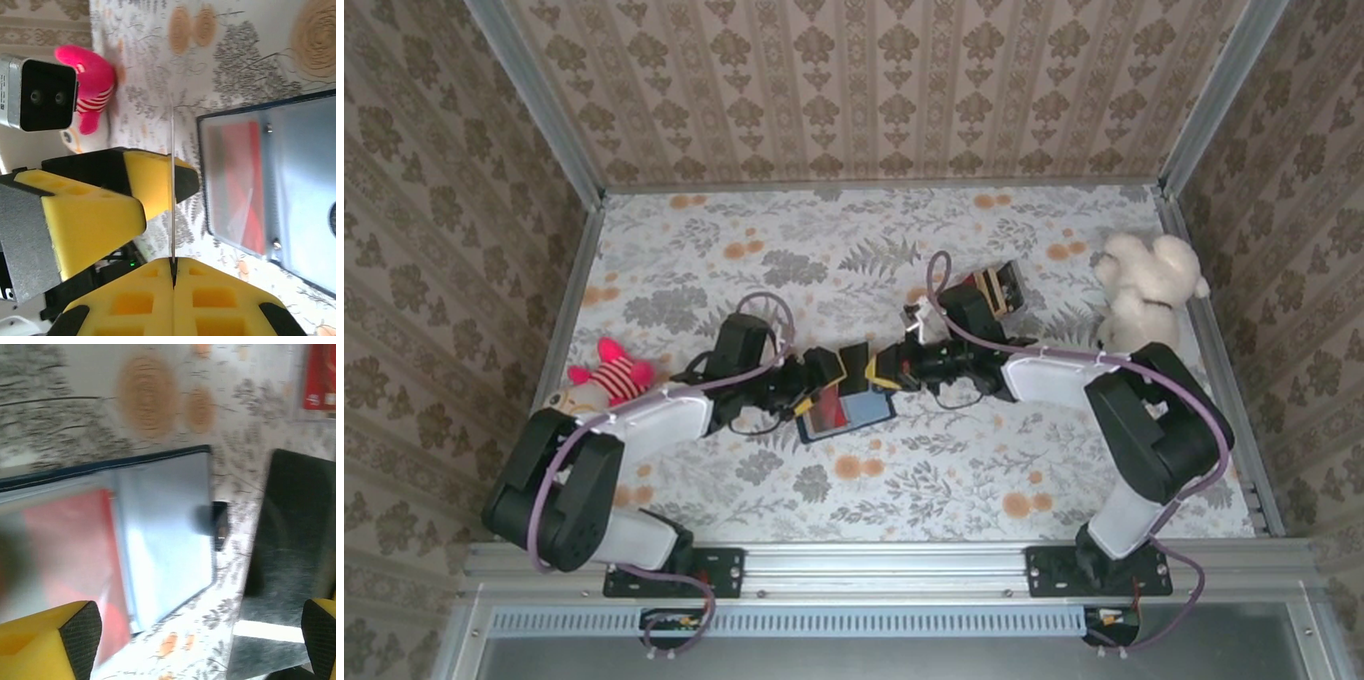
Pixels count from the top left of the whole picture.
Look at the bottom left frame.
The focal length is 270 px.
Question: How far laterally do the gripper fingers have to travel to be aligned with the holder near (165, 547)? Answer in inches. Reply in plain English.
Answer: With respect to the gripper tips, the lateral displacement of the holder near (165, 547) is 0.8in to the left.

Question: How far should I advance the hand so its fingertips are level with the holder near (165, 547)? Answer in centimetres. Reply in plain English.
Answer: For the fingertips to be even with the holder near (165, 547), the arm must advance 6.2cm.

